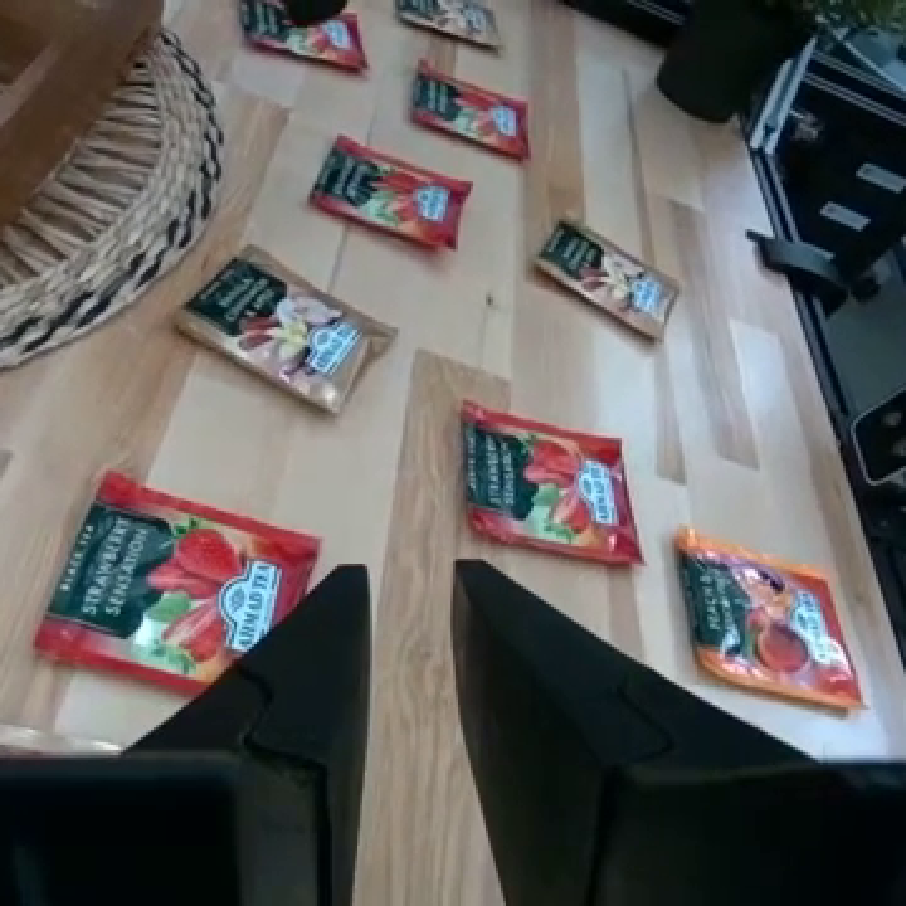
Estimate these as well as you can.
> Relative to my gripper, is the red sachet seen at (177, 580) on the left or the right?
left
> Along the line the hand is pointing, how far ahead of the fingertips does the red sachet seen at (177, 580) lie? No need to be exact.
13 cm
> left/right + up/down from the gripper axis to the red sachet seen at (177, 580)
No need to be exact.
left: 6 cm; down: 7 cm
